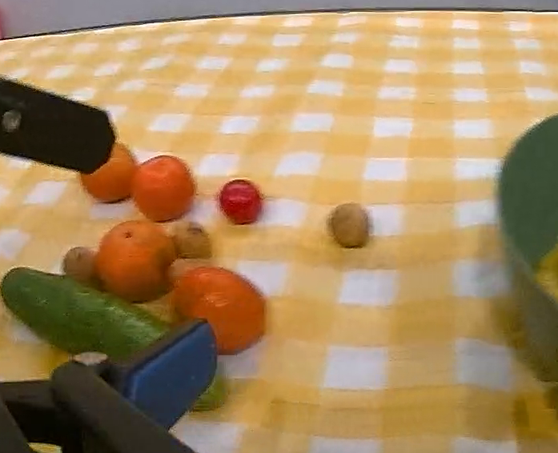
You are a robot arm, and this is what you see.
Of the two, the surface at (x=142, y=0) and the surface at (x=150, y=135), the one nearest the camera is the surface at (x=150, y=135).
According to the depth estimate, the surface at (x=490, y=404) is 257 mm from the camera.
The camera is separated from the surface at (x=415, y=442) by 251 mm.
